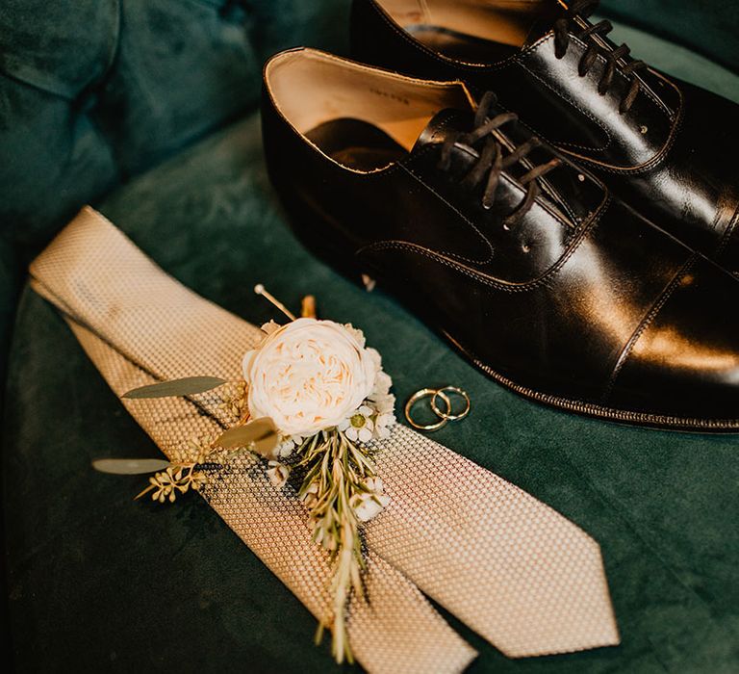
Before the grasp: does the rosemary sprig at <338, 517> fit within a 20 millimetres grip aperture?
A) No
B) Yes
A
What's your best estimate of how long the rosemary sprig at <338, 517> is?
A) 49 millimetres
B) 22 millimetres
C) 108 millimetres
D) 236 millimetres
C
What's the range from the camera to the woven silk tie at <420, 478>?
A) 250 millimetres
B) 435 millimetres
B
